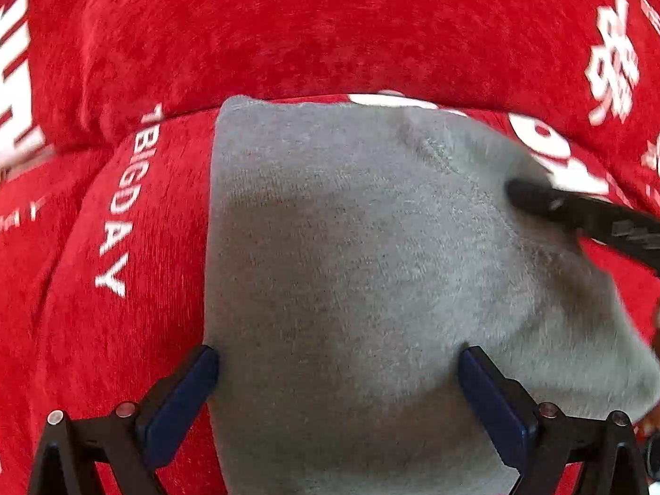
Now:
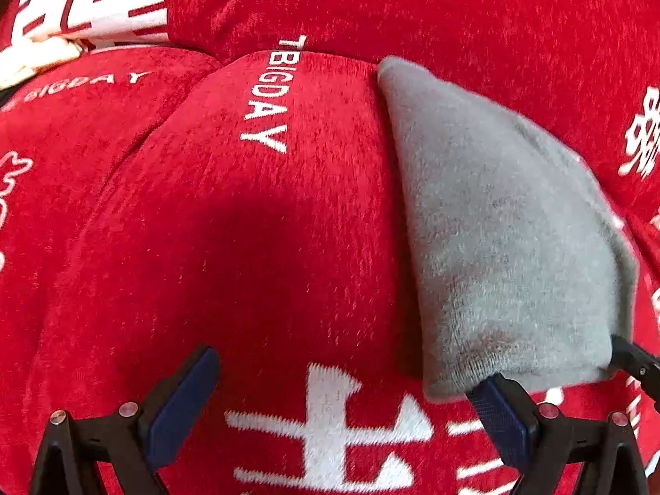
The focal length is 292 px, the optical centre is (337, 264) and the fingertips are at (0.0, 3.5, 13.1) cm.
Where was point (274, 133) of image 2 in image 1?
[117, 270]
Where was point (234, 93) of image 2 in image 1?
[100, 210]
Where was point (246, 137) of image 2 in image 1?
[98, 282]
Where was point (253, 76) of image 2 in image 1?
[117, 179]
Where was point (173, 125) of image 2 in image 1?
[64, 262]
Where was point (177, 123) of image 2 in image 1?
[65, 260]
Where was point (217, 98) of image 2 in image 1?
[89, 220]
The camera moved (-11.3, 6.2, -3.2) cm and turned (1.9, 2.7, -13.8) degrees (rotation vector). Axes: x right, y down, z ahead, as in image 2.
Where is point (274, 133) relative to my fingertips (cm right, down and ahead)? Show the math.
Match in image 1: (117, 270)
Lens distortion: too large to triangulate
Estimated depth ≈ 18.5 cm
Right of the camera ≈ -4.4 cm
Down from the camera ≈ -9.1 cm
From the fingertips = (right, down, depth) - fingertips = (-4.4, -9.1, 18.5) - (0.0, 3.5, 13.1) = (-4.4, -12.6, 5.4) cm
Would the fingertips close on that exact spot? no
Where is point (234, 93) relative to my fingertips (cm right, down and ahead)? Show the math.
Match in image 1: (100, 210)
Lens distortion: too large to triangulate
Estimated depth ≈ 21.7 cm
Right of the camera ≈ -9.2 cm
Down from the camera ≈ -15.4 cm
From the fingertips = (right, down, depth) - fingertips = (-9.2, -15.4, 21.7) - (0.0, 3.5, 13.1) = (-9.2, -18.9, 8.6) cm
Would the fingertips close on that exact spot? no
